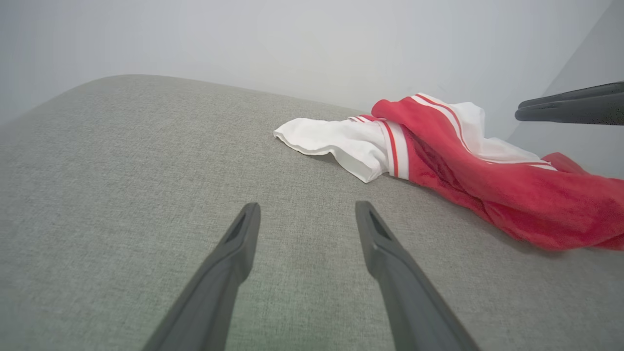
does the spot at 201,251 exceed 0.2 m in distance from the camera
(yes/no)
No.

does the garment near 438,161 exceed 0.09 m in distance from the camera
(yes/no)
Yes.

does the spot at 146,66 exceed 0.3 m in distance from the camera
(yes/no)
Yes.

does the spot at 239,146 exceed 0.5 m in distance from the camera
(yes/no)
No.

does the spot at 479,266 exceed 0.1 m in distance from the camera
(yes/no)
Yes.

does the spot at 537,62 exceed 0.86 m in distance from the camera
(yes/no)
No.

